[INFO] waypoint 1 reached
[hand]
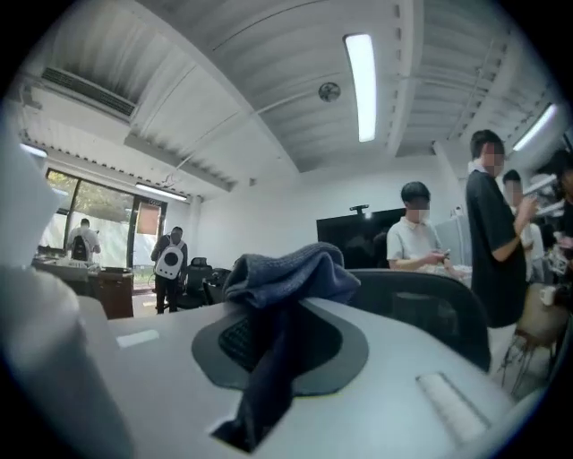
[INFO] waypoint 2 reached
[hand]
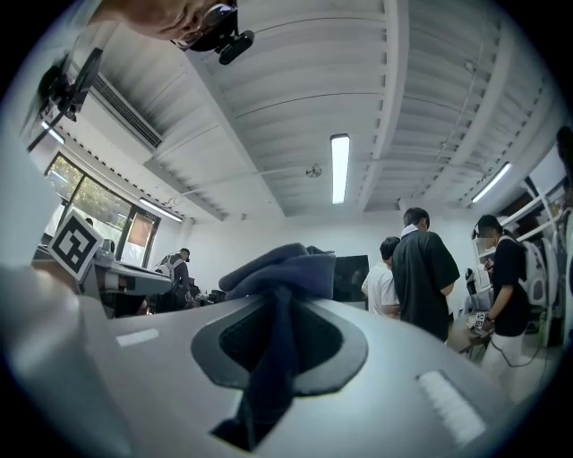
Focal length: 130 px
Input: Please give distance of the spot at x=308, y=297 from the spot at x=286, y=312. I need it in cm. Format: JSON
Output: {"answer_cm": 2.3}
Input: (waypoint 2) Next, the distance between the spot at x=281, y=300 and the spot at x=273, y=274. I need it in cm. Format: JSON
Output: {"answer_cm": 2.4}
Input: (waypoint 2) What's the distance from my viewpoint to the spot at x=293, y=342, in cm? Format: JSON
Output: {"answer_cm": 9.4}
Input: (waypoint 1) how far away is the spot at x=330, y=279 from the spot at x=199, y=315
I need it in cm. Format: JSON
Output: {"answer_cm": 9.7}
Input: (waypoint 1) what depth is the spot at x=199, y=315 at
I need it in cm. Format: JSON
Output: {"answer_cm": 5.9}
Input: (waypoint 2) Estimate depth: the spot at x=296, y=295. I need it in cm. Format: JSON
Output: {"answer_cm": 10.2}
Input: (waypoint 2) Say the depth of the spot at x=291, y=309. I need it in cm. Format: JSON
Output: {"answer_cm": 9.9}
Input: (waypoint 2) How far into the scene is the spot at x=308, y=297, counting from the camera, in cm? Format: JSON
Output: {"answer_cm": 9.7}
